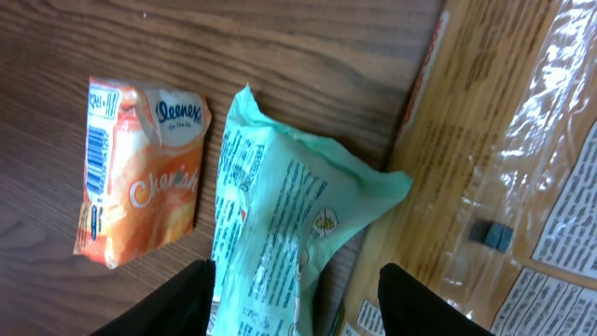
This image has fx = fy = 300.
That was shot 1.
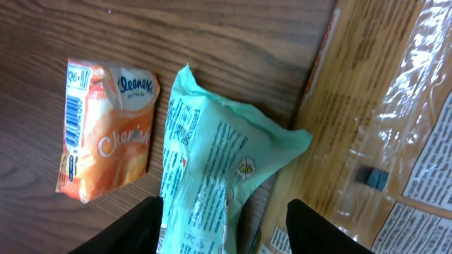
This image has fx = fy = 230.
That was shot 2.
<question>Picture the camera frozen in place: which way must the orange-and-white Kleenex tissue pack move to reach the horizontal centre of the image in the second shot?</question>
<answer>Right</answer>
